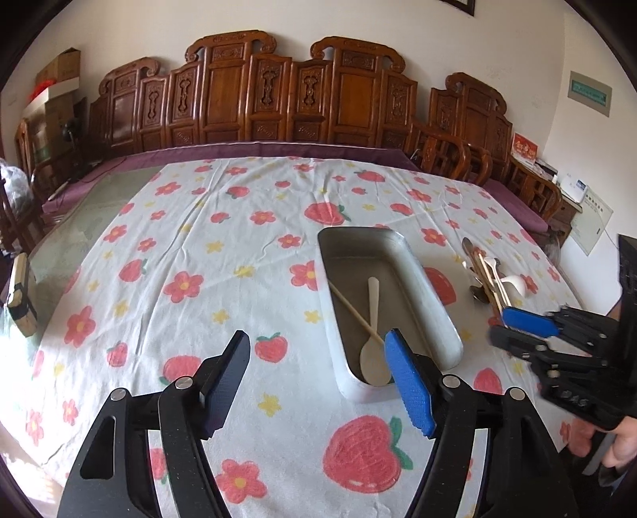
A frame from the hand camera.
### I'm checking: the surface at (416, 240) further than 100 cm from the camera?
no

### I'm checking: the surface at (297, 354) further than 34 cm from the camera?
no

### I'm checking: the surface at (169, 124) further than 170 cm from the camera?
no

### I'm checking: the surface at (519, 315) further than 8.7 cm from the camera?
yes

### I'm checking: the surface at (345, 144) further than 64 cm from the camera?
yes

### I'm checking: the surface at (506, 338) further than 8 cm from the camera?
yes

